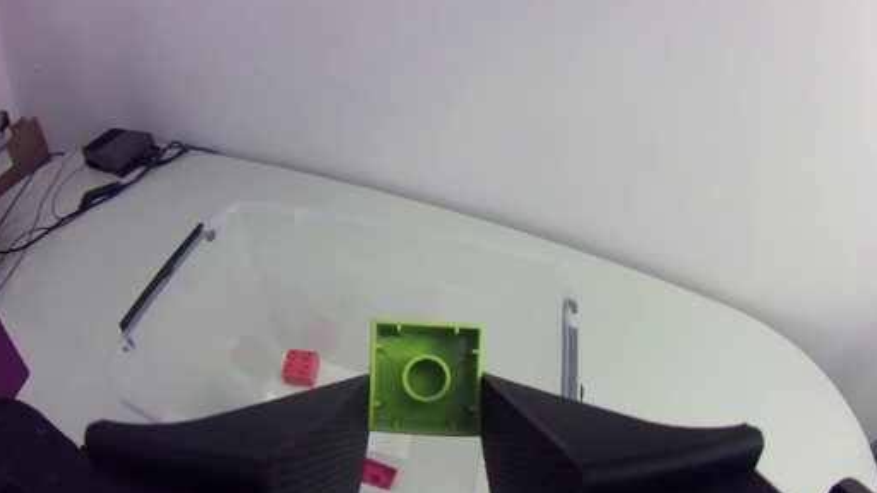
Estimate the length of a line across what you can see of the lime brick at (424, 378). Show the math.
Actual size ≈ 3.0 cm
Endpoints: (422, 433), (428, 322)
Apparent size = √((428 − 422)² + (433 − 322)²) = 111 px
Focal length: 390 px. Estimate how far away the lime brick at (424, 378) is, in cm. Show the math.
Depth = focal length × actual size ÷ apparent size = 390 × 3.0 ÷ 111 = 10.5 cm
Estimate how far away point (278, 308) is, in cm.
35.8
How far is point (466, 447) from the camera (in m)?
0.34
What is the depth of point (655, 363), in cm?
41.5
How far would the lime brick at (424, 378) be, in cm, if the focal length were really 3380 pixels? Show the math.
Depth = focal length × actual size ÷ apparent size = 3380 × 3.0 ÷ 111 = 91.4 cm
